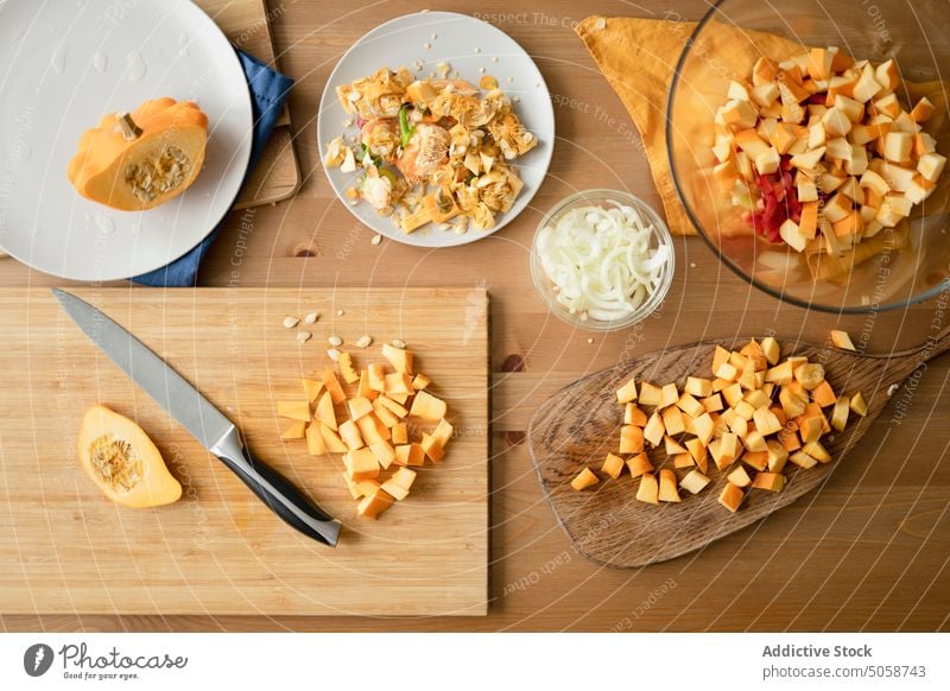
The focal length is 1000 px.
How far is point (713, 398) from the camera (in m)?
0.853
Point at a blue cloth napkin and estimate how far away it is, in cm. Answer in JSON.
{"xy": [265, 122], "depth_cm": 85.7}
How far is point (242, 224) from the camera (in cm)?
87.7
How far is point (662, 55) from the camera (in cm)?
87.1
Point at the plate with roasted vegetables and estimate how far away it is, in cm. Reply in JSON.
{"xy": [436, 128], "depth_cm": 84.1}
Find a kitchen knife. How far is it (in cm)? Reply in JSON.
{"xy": [200, 419], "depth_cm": 85.7}
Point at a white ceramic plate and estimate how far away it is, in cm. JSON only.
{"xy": [462, 59], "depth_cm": 86.4}
